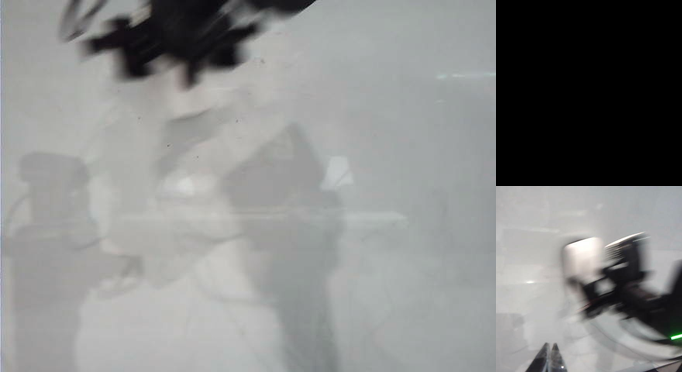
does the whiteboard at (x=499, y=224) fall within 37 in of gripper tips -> Yep.
